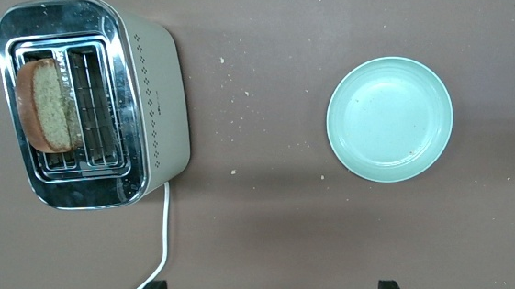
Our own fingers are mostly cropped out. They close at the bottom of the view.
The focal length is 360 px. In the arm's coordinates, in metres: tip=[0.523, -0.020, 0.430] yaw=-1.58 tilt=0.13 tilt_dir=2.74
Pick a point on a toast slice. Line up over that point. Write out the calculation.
Toast slice: at (48, 113)
Going straight down, the gripper lands at: (303, 136)
Offset right in the image: about -0.269 m
Offset up in the image: about 0.063 m
Image right, in the arm's axes = (cos(yaw), sin(yaw)) = (cos(-1.58), sin(-1.58)) = (-0.009, -1.000)
Image up, in the arm's axes = (-sin(yaw), cos(yaw)) = (1.000, -0.009)
Move = offset right * image right + offset up * image up = -0.269 * (-0.009, -1.000) + 0.063 * (1.000, -0.009) = (0.065, 0.268) m
New position = tip + move = (0.523, -0.020) + (0.065, 0.268) = (0.588, 0.248) m
Length of the move = sqrt(0.065^2 + 0.268^2) = 0.276 m
Lined up before moving (within 0.02 m)? 0.276 >= 0.02, so no
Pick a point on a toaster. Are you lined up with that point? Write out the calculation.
Toaster: at (115, 57)
Going straight down, the gripper lands at: (303, 136)
Offset right in the image: about -0.206 m
Offset up in the image: about 0.121 m
Image right, in the arm's axes = (cos(yaw), sin(yaw)) = (cos(-1.58), sin(-1.58)) = (-0.009, -1.000)
Image up, in the arm's axes = (-sin(yaw), cos(yaw)) = (1.000, -0.009)
Move = offset right * image right + offset up * image up = -0.206 * (-0.009, -1.000) + 0.121 * (1.000, -0.009) = (0.123, 0.205) m
New position = tip + move = (0.523, -0.020) + (0.123, 0.205) = (0.646, 0.185) m
Length of the move = sqrt(0.123^2 + 0.205^2) = 0.239 m
Lined up (within 0.02 m)? 0.239 >= 0.02, so no
